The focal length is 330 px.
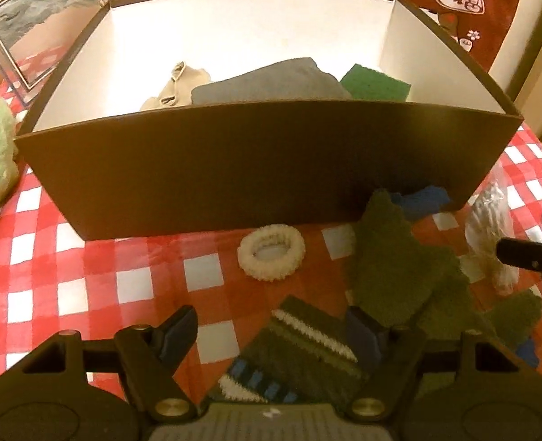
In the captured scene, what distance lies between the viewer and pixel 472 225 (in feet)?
0.772

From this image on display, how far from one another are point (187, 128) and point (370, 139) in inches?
4.19

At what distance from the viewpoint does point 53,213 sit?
0.259 meters

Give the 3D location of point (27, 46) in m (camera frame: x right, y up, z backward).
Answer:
(-0.329, 0.239, -0.316)

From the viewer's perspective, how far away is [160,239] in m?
0.255

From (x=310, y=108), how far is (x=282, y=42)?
0.839 feet

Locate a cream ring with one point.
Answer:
[271, 251]

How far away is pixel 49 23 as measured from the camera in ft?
1.090

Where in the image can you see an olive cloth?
(398, 276)

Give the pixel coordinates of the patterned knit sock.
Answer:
(303, 357)

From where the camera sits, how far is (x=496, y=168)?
0.767 ft

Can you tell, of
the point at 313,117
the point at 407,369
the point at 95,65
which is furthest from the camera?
the point at 95,65

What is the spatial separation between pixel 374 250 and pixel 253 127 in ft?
0.391

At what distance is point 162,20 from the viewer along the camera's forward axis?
320 millimetres

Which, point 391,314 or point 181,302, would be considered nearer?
point 391,314

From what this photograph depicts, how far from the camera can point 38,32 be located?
322 mm

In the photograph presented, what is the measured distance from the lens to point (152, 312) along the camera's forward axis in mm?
223

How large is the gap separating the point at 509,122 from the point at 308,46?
27.0 cm

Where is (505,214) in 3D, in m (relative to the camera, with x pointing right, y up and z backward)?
(0.192, 0.006, -0.224)

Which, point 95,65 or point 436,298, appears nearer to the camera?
point 436,298
